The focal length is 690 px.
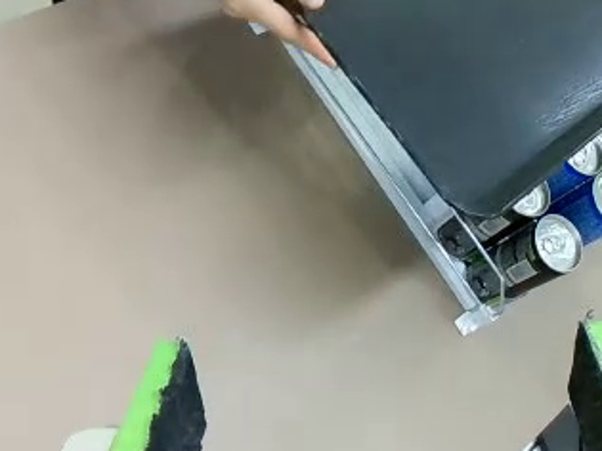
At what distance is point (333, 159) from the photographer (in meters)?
0.66

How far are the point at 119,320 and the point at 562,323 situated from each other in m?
0.44

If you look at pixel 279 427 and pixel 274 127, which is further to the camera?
pixel 274 127

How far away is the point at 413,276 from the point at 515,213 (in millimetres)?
123

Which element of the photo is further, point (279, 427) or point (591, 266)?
point (591, 266)

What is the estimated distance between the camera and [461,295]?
65.3cm

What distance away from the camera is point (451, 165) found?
495 millimetres

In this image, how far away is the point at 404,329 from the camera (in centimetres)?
62.4

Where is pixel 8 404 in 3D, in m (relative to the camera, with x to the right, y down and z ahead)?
(-0.222, 0.140, 0.488)

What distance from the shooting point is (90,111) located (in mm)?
589

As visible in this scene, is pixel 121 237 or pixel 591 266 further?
pixel 591 266

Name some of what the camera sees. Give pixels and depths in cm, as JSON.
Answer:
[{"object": "tray", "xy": [488, 31], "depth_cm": 56.7}]

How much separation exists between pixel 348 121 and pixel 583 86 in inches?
9.01

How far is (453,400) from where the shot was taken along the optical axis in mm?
616

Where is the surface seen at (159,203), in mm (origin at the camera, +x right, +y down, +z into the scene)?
(-120, -18, 583)

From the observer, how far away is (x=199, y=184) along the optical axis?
602 millimetres

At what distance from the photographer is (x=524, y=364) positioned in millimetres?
655

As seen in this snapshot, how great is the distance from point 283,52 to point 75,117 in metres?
0.22
